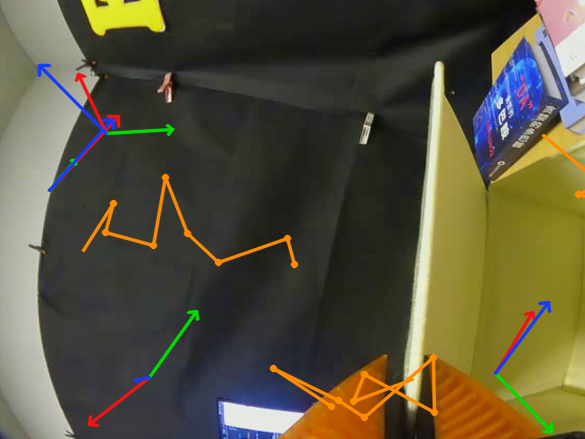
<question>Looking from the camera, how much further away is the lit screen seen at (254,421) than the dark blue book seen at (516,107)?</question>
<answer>0.363 metres.</answer>
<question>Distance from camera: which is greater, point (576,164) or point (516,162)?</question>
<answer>Point (516,162).</answer>
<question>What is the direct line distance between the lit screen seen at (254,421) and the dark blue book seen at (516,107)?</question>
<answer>1.041 metres.</answer>
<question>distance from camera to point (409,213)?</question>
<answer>1.016 metres.</answer>
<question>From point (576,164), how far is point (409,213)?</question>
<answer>0.819 metres.</answer>
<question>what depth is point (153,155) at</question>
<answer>1.087 metres.</answer>
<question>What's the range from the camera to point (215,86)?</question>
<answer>1.117 metres.</answer>
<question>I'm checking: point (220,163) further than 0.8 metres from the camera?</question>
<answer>Yes.</answer>
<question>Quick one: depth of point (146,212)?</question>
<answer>1.052 metres.</answer>
